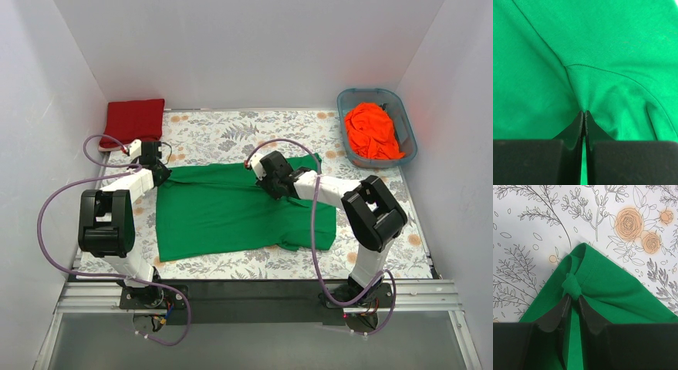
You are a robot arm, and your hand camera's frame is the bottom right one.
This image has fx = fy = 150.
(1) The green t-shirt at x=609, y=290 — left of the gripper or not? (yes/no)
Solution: no
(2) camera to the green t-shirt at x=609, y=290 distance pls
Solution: 19.1 centimeters
